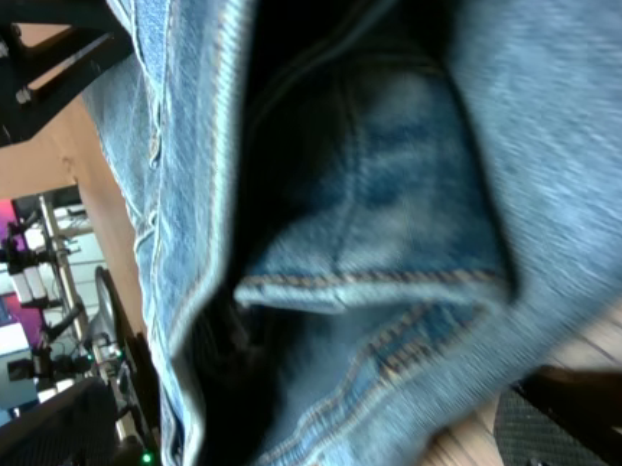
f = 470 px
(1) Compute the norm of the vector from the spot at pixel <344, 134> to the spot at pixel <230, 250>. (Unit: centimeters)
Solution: 2.6cm
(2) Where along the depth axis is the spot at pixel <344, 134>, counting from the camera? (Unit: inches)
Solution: 2.8in
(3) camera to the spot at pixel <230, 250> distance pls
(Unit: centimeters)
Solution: 7.6cm
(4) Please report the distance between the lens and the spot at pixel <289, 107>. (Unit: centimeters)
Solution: 7.6cm
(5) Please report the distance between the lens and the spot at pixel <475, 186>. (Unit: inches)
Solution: 2.7in
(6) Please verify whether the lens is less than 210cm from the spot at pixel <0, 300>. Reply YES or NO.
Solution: NO
